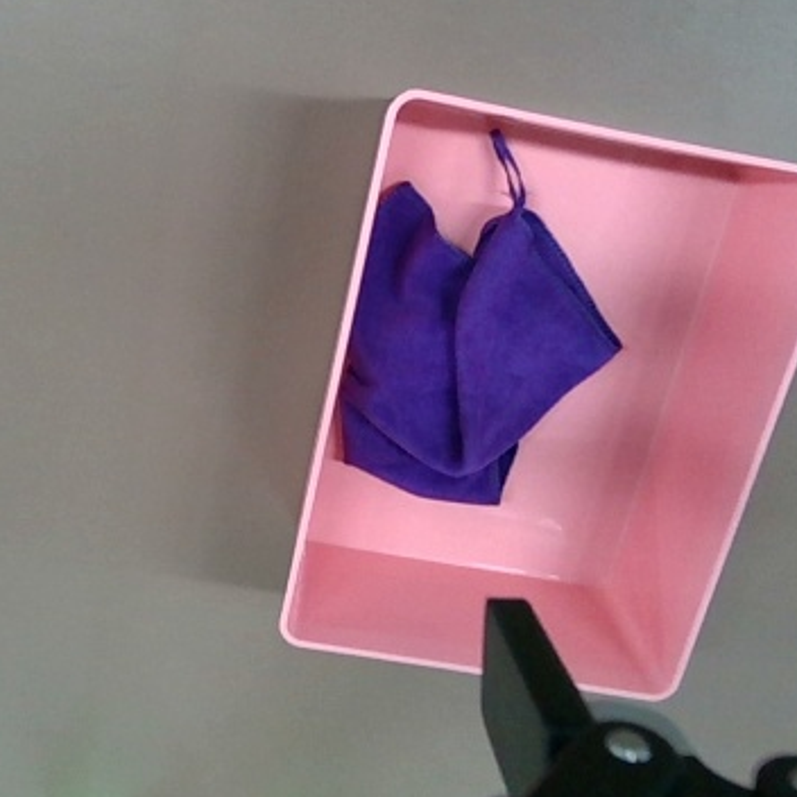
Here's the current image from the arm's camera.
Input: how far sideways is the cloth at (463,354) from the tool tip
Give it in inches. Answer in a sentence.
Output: Seen from the wrist camera, the cloth at (463,354) is offset from the fingertips by 4.6 inches to the right.
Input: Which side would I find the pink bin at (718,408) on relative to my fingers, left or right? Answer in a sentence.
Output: The pink bin at (718,408) is positioned to the gripper's right.
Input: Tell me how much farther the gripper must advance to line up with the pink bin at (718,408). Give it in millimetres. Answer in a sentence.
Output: In the pointing direction, the distance still to close between the jaws and the pink bin at (718,408) is 353 millimetres.
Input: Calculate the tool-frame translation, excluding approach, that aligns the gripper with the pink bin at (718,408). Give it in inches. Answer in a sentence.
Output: The alignment correction needed for the pink bin at (718,408) in the gripper's own frame is 10.6 inches to the right and 1.9 inches down.
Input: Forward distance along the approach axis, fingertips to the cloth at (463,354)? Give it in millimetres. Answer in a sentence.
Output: In the gripper's forward direction, the gap from the tips to the cloth at (463,354) measures 369 millimetres.
